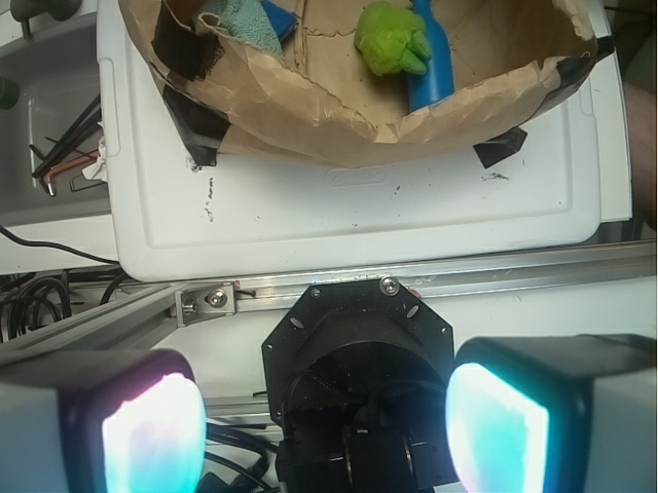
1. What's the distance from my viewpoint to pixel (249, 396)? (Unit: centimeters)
About 27.9 centimeters from the camera.
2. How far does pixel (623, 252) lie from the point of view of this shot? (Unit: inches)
About 10.2 inches.
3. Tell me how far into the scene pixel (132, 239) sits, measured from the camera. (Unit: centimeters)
Looks like 27.9 centimeters.
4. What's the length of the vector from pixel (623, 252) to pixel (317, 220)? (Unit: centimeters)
The distance is about 25.5 centimeters.
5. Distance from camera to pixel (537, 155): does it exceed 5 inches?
Yes
